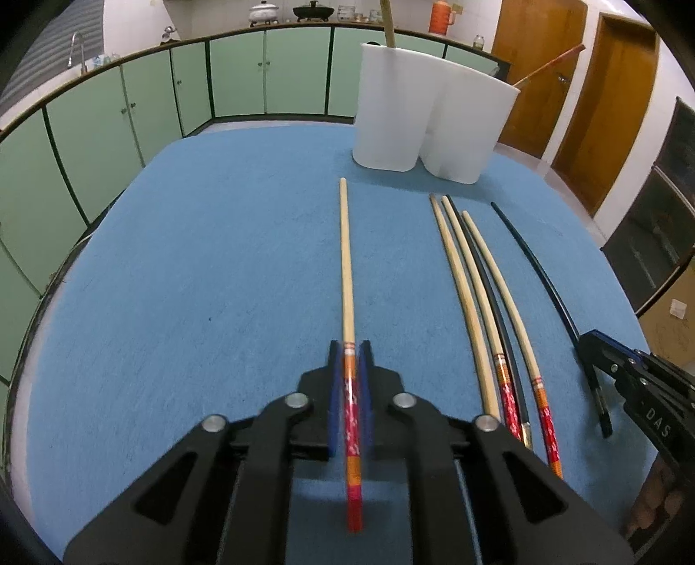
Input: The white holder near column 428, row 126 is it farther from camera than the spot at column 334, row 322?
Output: Yes.
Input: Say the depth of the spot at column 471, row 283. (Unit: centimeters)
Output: 16.5 centimeters.
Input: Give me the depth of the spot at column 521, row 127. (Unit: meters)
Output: 1.836 meters.
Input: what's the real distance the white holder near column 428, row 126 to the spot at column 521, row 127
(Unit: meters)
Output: 2.650 meters.
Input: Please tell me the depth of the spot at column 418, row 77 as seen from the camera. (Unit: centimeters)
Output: 16.1 centimeters.
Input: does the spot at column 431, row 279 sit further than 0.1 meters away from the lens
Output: Yes.
